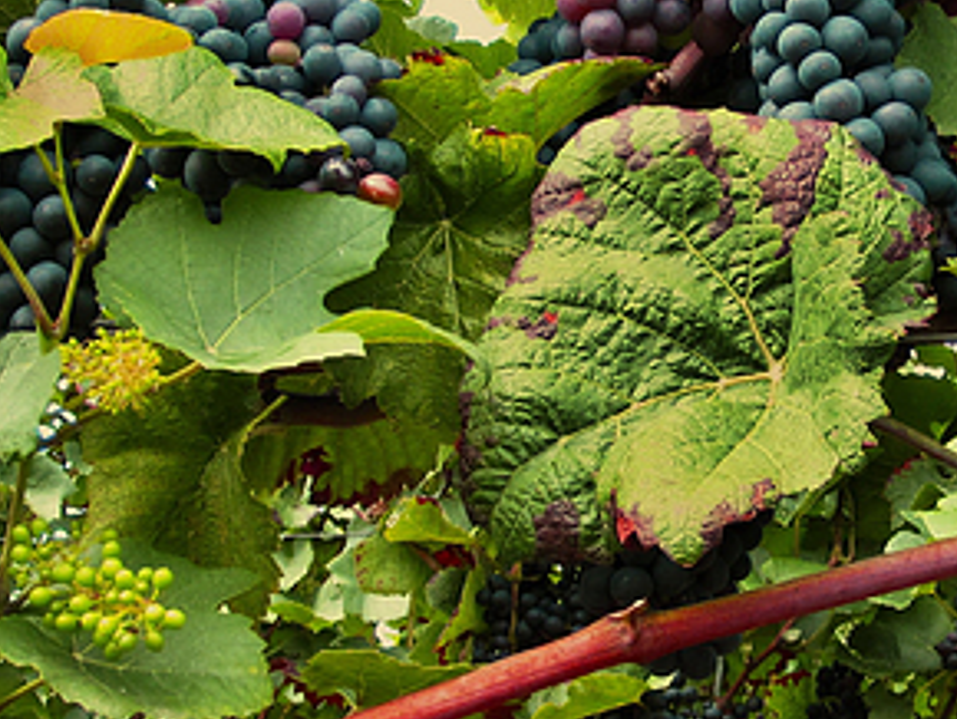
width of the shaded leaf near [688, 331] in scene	139 mm
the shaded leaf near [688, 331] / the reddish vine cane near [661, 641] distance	82 mm
